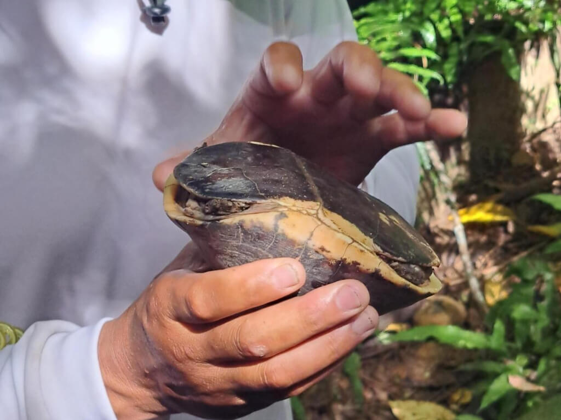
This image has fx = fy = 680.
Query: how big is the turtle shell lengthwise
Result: 152 millimetres, roughly.
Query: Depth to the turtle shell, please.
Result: Its depth is about 344 millimetres.
